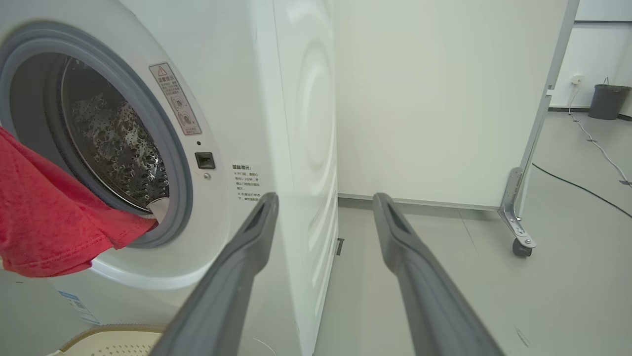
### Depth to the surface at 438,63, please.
69.2 cm

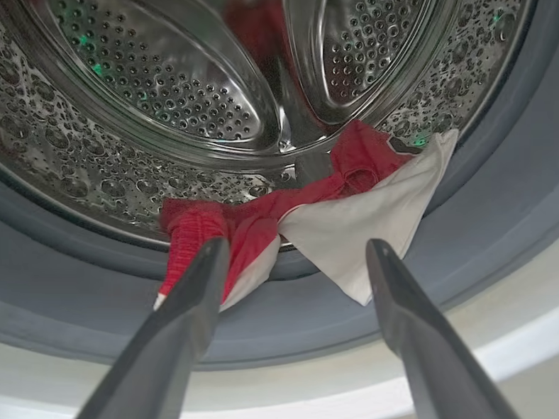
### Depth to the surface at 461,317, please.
18.7 cm

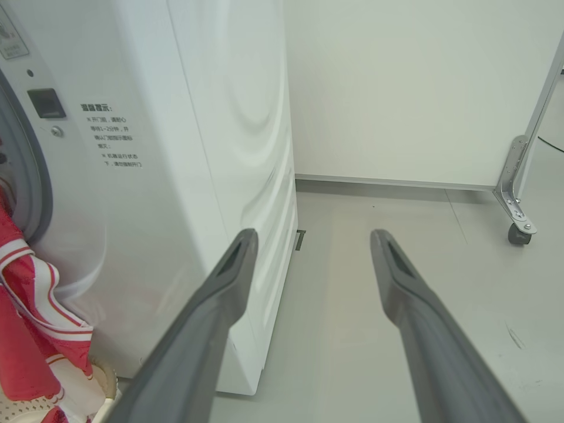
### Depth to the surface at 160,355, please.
6.1 cm

